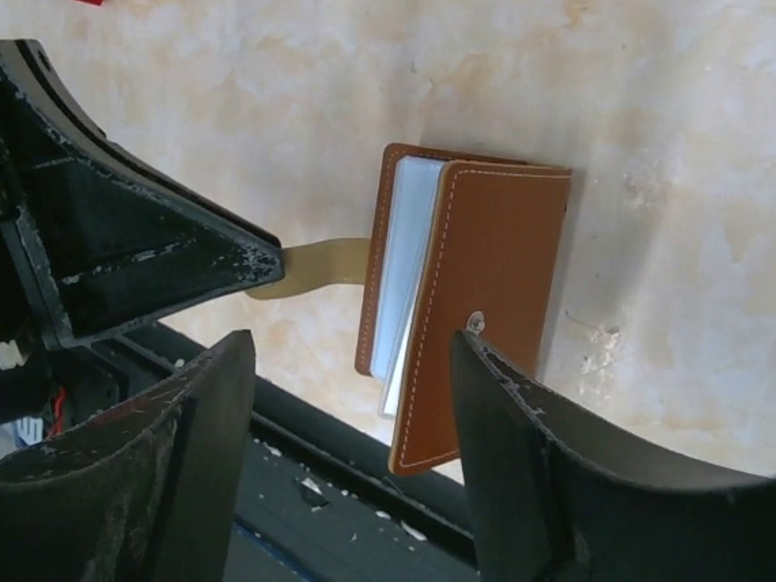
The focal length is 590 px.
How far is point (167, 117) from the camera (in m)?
0.353
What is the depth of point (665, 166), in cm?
21.0
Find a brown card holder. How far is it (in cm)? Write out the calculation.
Location: (500, 200)
Opposite edges: (431, 466), (479, 156)
Size in pixels = √((479 − 431)² + (466 − 156)²) = 314 px
Real size ≈ 10.5 cm
Depth = focal length × real size / size in pixels = 590 × 10.5 / 314 = 19.7 cm
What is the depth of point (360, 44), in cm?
27.3
